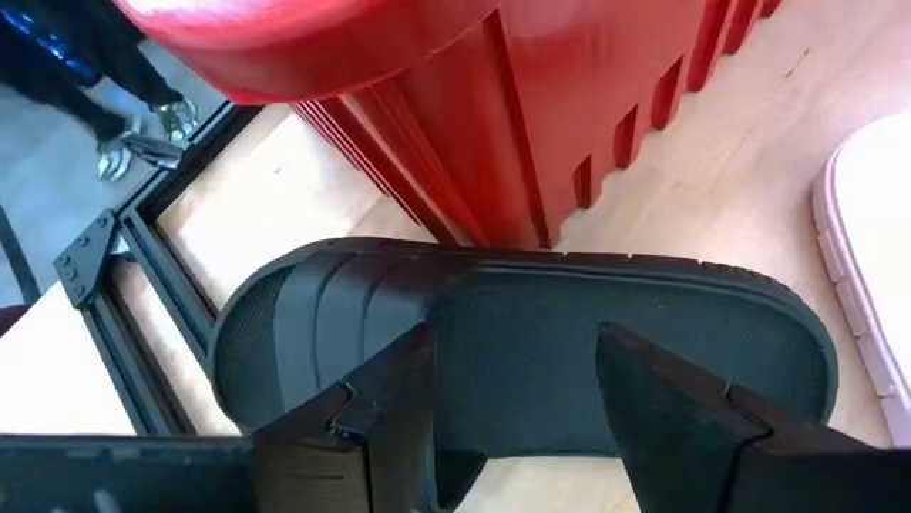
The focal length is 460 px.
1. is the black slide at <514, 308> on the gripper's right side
Yes
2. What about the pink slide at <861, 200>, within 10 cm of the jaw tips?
No
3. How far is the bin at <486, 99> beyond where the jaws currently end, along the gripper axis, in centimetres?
Roughly 3.7 cm
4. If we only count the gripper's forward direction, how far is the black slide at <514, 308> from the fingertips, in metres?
Roughly 0.060 m
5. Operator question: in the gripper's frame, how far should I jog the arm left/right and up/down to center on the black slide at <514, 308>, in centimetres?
Right by 1.0 cm / down by 2.0 cm
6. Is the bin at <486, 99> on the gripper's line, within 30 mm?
No
